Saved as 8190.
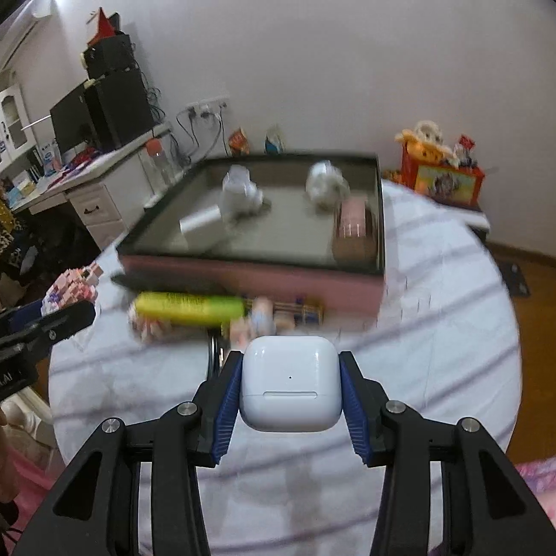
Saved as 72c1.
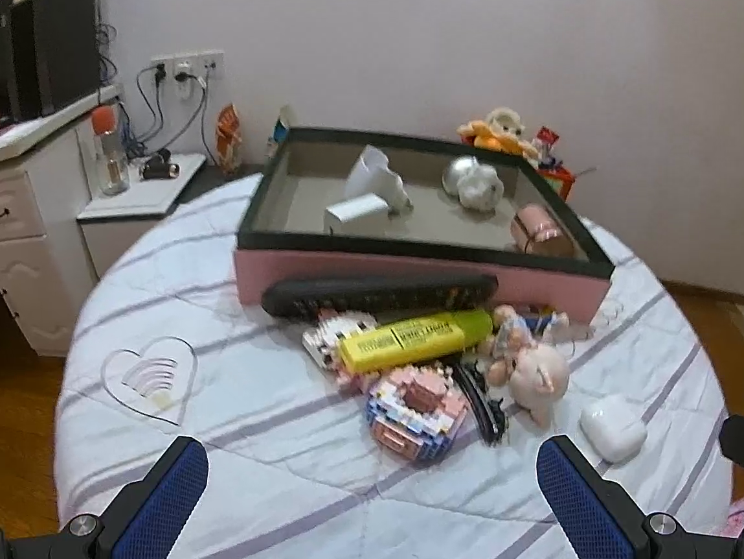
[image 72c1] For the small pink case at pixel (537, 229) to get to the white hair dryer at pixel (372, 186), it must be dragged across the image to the left.
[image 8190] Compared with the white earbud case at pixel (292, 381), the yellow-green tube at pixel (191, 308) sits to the left in the photo.
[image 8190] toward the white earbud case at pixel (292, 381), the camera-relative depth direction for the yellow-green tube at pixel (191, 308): closer
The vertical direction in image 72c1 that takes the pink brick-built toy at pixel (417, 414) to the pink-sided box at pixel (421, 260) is up.
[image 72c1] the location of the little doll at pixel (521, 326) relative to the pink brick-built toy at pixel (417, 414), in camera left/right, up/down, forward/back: 0.069 m to the right, 0.047 m up and 0.027 m forward
